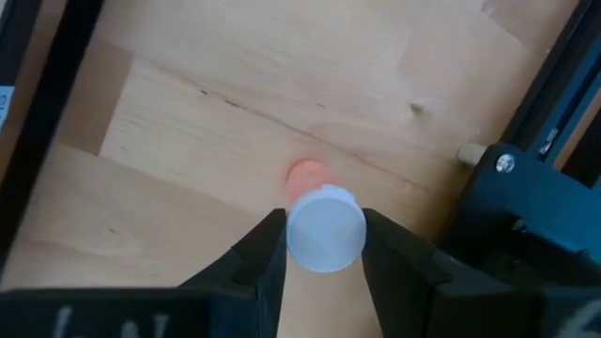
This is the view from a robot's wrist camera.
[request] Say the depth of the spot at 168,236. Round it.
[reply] 15 cm.
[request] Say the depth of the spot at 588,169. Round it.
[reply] 18 cm.
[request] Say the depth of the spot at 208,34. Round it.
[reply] 13 cm.
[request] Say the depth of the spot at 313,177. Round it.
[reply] 15 cm.
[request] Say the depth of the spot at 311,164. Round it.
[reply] 15 cm.
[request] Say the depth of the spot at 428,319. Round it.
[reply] 6 cm.
